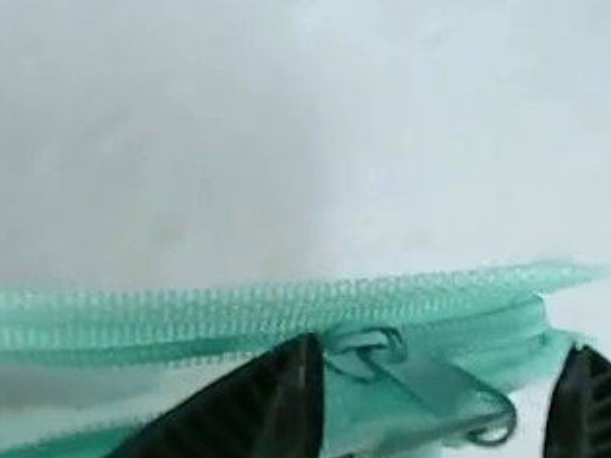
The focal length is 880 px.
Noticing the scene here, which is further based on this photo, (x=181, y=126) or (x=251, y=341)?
(x=181, y=126)

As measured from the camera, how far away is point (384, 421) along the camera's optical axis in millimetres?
151

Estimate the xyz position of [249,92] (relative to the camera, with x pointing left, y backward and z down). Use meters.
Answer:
(0.023, -0.372, -0.057)

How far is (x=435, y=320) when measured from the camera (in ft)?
0.515

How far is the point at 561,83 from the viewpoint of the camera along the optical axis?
0.399 metres

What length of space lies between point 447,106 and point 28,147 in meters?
0.174

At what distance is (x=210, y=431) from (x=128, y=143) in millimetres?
261

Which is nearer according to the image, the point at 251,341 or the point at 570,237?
the point at 251,341

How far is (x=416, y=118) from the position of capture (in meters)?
0.381

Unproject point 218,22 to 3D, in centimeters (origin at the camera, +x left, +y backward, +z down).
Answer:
(3.7, -38.2, -8.9)

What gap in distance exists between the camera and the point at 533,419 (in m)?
0.345

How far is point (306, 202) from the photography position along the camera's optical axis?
0.360m

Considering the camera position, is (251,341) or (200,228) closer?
(251,341)

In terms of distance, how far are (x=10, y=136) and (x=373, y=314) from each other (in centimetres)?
23.8

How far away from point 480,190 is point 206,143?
117 millimetres

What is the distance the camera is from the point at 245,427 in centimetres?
11.0

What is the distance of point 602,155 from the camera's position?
0.389 metres

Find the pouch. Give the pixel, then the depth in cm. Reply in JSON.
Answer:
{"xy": [118, 329], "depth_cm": 14.3}
